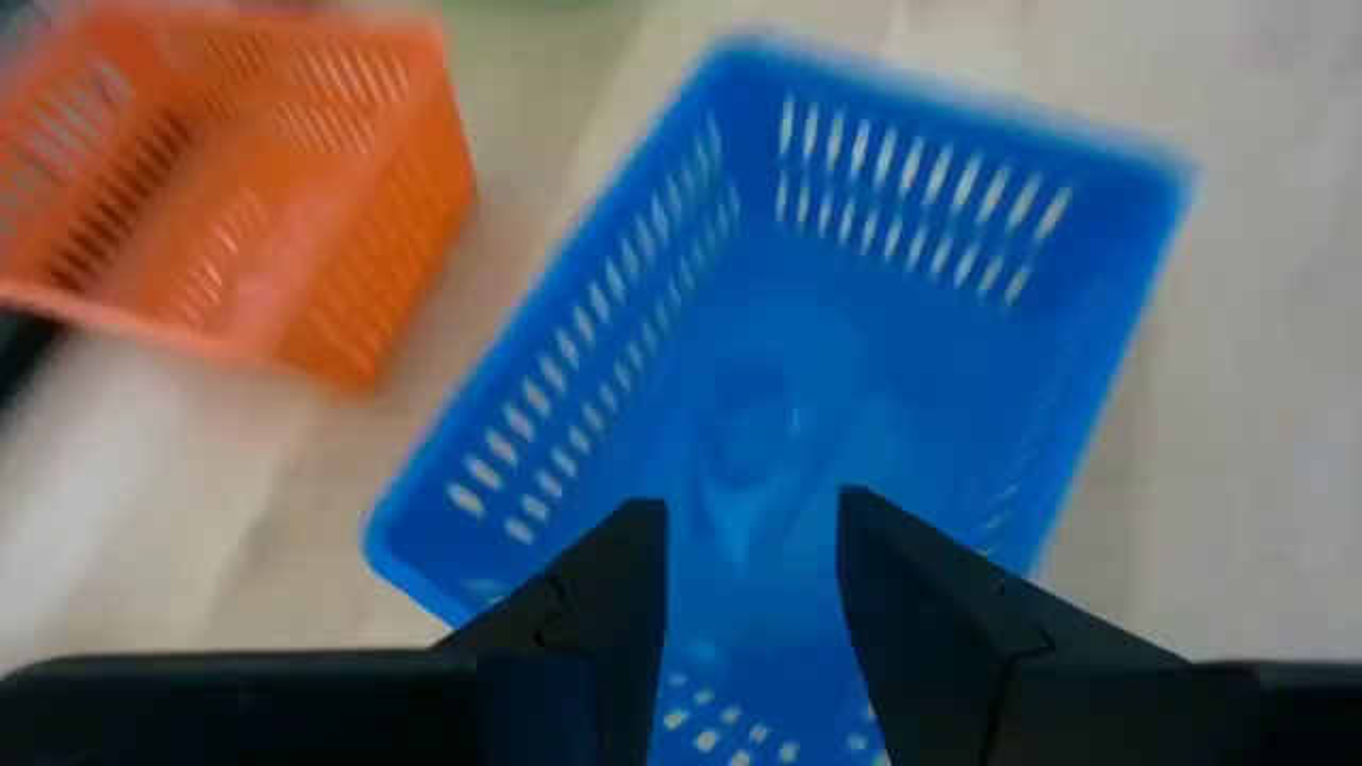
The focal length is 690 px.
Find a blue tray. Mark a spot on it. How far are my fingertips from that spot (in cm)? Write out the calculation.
Where the fingertips would meet: at (750, 510), depth ≈ 11.0 cm
Blue tray: at (935, 320), depth ≈ 19.7 cm
Forward = object depth - fingertip depth = 19.7 - 11.0 = 8.7 cm
Right of the fingertips ≈ 6.1 cm
Down from the fingertips ≈ -3.9 cm
Straight-line distance = sqrt(forward^2 + right^2 + down^2) = sqrt(8.7^2 + 6.1^2 + (-3.9)^2) = 11.3 cm
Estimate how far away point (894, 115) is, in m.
0.173
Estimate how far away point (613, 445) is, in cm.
19.6
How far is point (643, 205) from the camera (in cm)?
17.8
